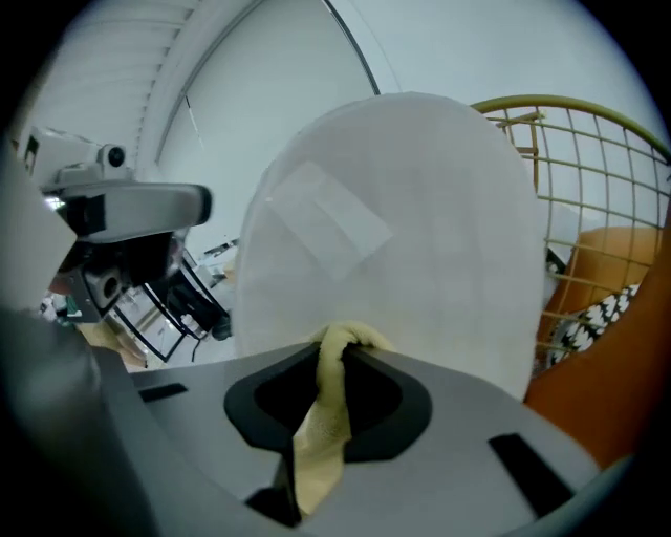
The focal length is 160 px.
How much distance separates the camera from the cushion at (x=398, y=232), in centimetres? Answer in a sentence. The cushion at (x=398, y=232) has a depth from the camera of 11.8 centimeters.
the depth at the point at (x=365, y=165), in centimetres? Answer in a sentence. The distance between the camera and the point at (x=365, y=165) comes out to 12.1 centimeters.
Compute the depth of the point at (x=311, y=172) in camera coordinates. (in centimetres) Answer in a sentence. The point at (x=311, y=172) lies at roughly 13.4 centimeters from the camera.
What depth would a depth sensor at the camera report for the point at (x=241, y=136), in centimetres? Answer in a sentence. The point at (x=241, y=136) is at a depth of 109.5 centimeters.
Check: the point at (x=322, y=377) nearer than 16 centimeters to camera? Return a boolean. true
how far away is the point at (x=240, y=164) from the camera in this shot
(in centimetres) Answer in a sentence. Measured from the camera, the point at (x=240, y=164) is 128.4 centimeters away.
